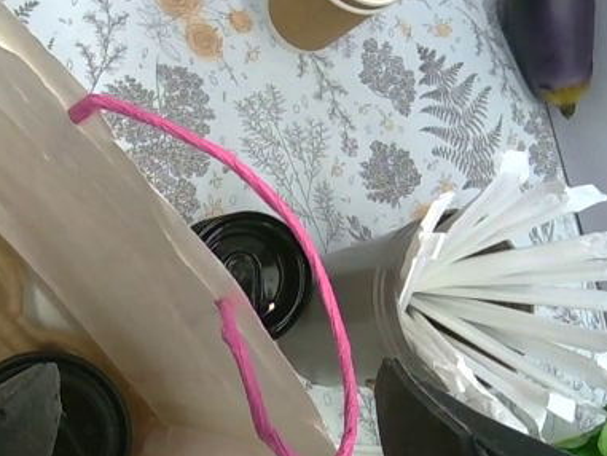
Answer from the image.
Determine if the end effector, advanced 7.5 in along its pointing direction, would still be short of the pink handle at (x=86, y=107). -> No.
